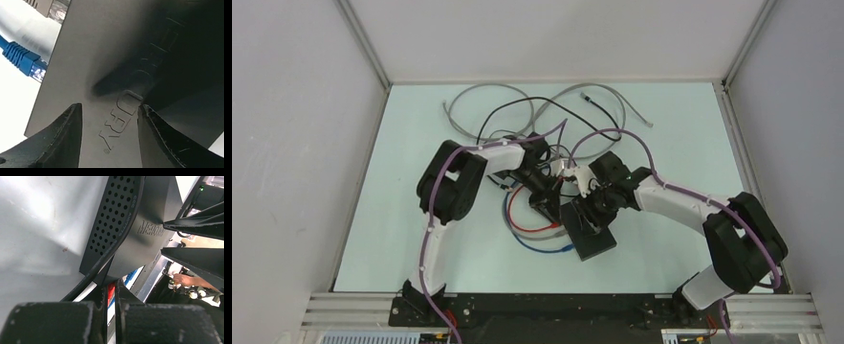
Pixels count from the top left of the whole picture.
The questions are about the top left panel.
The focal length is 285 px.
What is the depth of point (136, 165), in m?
0.178
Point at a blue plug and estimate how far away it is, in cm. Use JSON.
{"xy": [23, 58], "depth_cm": 18.4}
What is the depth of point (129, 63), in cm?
15.1
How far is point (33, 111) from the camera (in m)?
0.187
